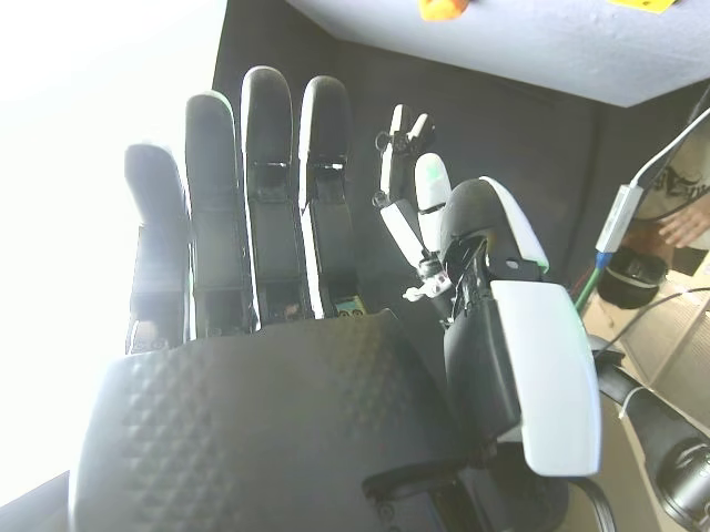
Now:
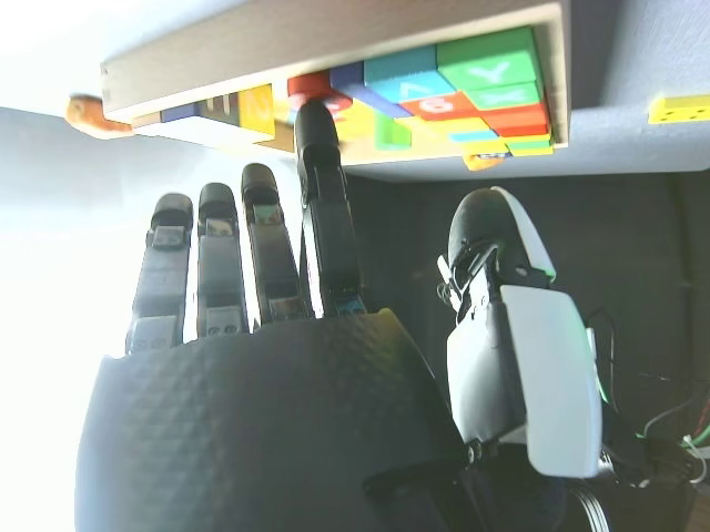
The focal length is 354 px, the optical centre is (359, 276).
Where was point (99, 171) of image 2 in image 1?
out of view
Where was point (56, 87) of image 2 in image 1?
out of view
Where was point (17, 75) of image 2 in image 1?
out of view
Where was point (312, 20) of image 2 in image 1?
out of view
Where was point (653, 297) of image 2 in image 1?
[549, 218]
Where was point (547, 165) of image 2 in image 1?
[498, 56]
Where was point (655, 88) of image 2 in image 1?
out of view
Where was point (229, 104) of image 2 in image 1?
out of view
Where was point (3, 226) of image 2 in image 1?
out of view
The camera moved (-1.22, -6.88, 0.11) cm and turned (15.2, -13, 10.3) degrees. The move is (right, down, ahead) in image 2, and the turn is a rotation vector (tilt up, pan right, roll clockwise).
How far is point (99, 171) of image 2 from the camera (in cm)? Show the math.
Match in image 1: out of view, so can't triangulate
Depth by eye ≈ 41.0 cm
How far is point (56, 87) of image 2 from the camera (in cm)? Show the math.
Match in image 1: out of view, so can't triangulate
Depth by eye ≈ 24.6 cm
